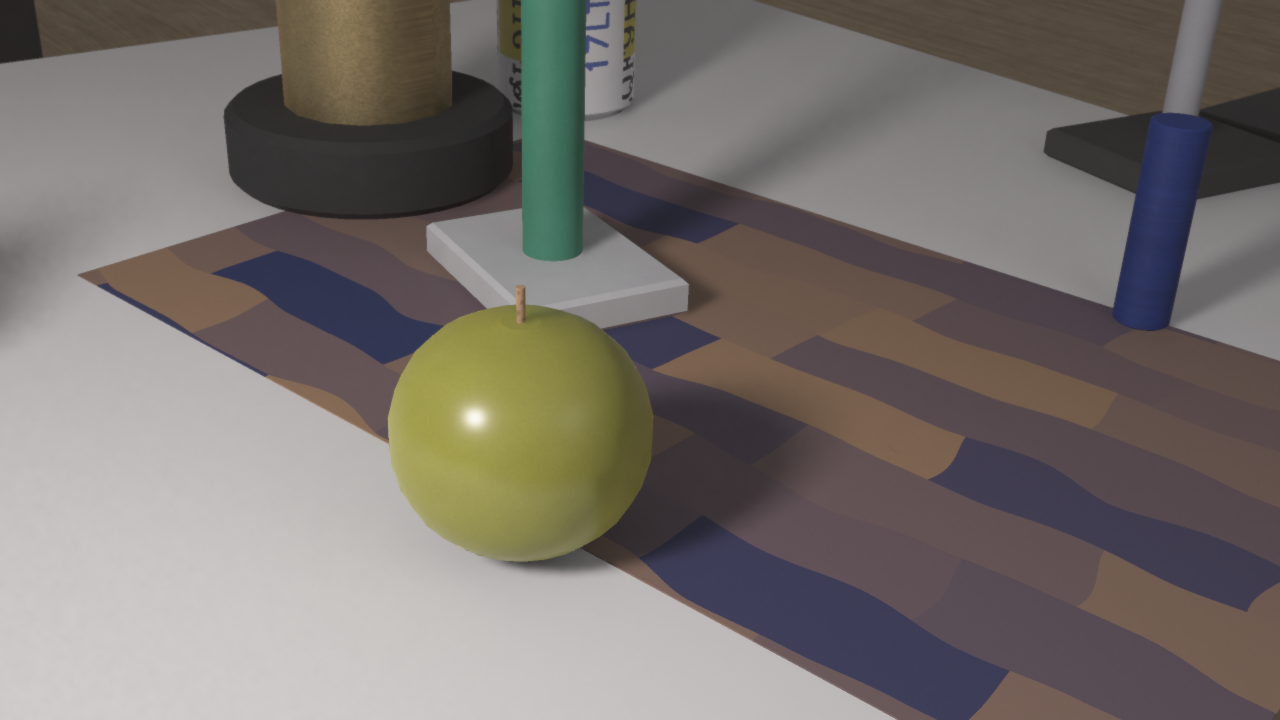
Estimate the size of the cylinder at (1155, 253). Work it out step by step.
Actual size ~ 8.2 cm
Opposite edges: (1140, 329), (1183, 114)
Size in the image = sqrt((1183 - 1140)**2 + (329 - 114)**2) = 219 px
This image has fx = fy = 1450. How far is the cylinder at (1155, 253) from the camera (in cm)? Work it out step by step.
Distance = focal length * actual size / size in the image = 1450 * 8.2 / 219 = 54.3 cm
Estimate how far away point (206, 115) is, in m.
0.754
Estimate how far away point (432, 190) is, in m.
0.630
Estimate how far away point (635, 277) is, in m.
0.546
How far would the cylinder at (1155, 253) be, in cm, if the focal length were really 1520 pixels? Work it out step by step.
Distance = focal length * actual size / size in the image = 1520 * 8.2 / 219 = 56.9 cm
